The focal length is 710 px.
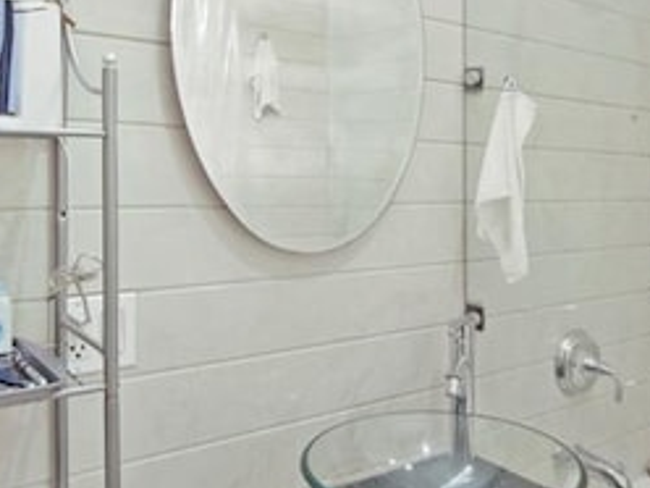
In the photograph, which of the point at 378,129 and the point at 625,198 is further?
the point at 625,198

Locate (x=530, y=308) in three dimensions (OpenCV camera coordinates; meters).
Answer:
(0.53, 0.16, 1.74)

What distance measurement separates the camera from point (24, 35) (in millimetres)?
973

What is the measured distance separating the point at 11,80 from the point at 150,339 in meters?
0.47

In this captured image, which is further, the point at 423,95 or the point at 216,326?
the point at 423,95

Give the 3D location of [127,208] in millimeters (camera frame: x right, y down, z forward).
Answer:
(-312, -58, 1180)

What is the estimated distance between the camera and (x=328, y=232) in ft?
4.66

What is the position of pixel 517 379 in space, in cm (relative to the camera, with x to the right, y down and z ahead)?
(49, 34, 175)

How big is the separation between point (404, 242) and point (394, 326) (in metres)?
0.19

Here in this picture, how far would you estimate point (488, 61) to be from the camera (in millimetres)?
1663

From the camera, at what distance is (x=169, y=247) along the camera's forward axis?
123 centimetres

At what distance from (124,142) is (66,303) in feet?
0.87

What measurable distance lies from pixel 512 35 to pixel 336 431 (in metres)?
1.03

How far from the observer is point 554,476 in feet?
4.42

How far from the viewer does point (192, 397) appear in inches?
50.0

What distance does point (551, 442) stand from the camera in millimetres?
1439

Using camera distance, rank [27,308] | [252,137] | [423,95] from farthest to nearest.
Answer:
[423,95] → [252,137] → [27,308]

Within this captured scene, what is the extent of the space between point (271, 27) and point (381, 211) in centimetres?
43

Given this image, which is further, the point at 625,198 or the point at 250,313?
the point at 625,198

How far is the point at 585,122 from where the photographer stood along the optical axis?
1.84 meters

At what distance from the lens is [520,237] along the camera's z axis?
63.0 inches

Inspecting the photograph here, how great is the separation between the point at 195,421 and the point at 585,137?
48.9 inches

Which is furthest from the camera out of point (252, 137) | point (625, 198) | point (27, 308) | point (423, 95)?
point (625, 198)
